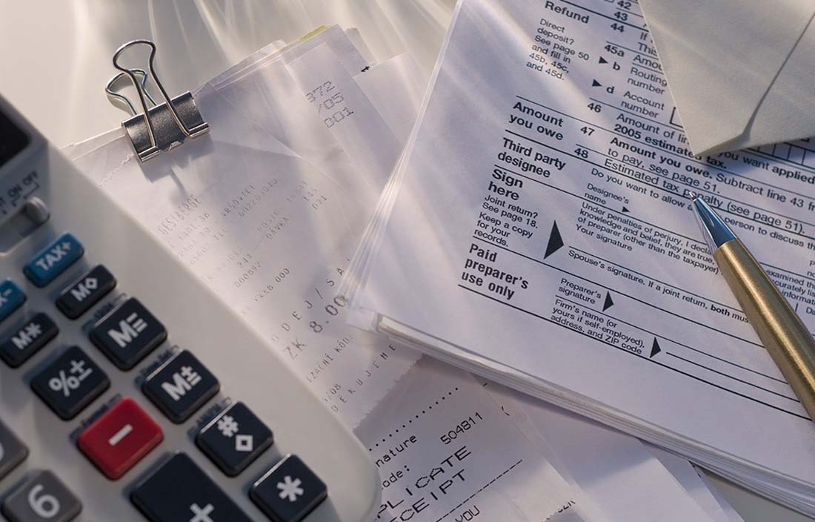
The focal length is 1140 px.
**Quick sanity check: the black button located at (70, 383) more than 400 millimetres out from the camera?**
no

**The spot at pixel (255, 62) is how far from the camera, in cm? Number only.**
33.7

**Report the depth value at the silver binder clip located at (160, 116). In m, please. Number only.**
0.325

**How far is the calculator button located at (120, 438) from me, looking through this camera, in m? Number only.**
0.249

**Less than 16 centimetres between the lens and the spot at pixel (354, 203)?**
no

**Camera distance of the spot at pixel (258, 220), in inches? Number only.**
12.6

